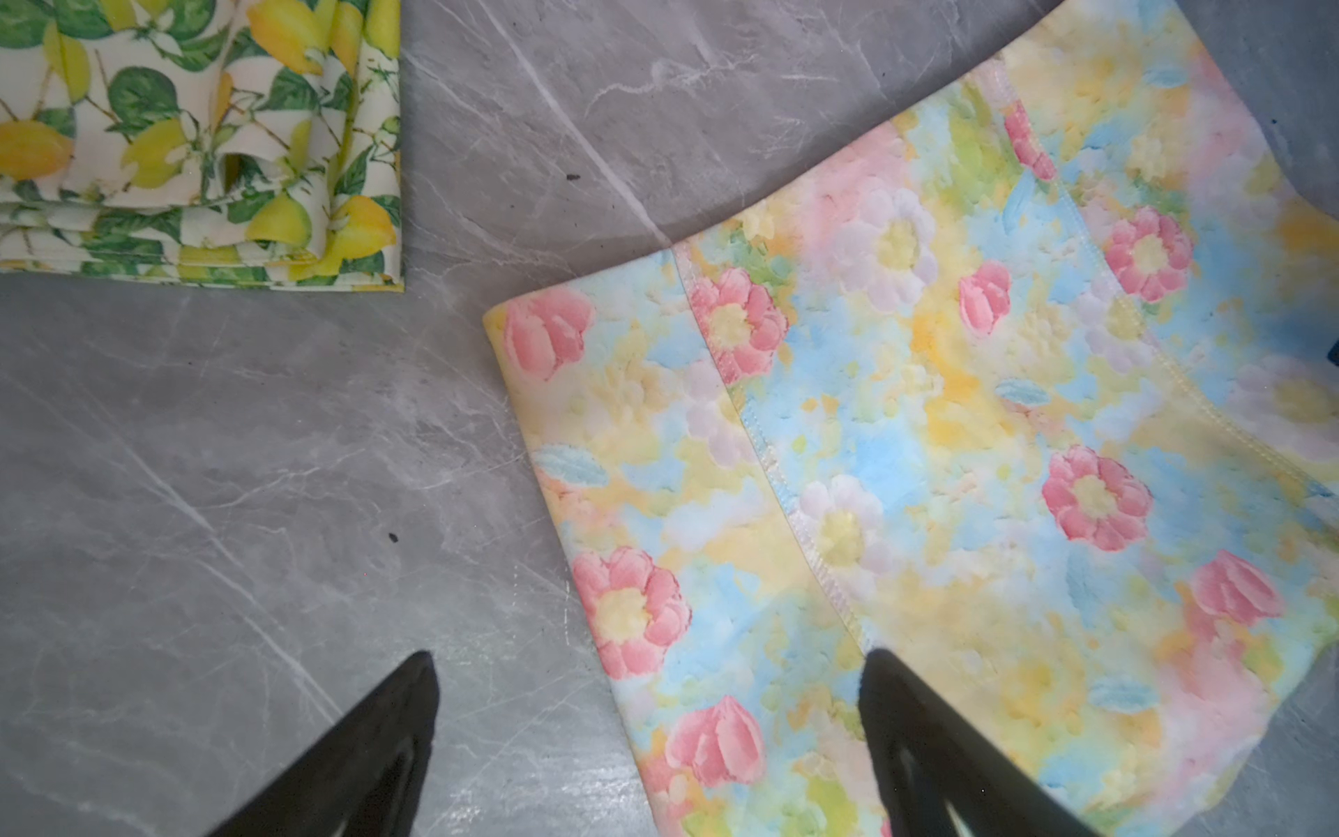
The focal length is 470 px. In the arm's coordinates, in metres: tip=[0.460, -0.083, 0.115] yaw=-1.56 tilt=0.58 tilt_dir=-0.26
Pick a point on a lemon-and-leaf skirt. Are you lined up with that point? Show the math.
Lemon-and-leaf skirt: at (196, 138)
Going straight down, the gripper lands at: (610, 575)
Error right in the picture ≈ -0.141 m
Error up in the picture ≈ 0.143 m
Picture right, in the arm's axes = (cos(yaw), sin(yaw)) = (cos(-1.56), sin(-1.56)) = (0.011, -1.000)
Picture up, in the arm's axes = (-sin(yaw), cos(yaw)) = (1.000, 0.011)
Move = error right × picture right + error up × picture up = -0.141 × (0.011, -1.000) + 0.143 × (1.000, 0.011) = (0.141, 0.143) m
New position = tip + move = (0.460, -0.083) + (0.141, 0.143) = (0.601, 0.060) m
Length of the move = √(0.141² + 0.143²) = 0.201 m
Lined up (within 0.02 m)? 0.201 ≥ 0.02, so no
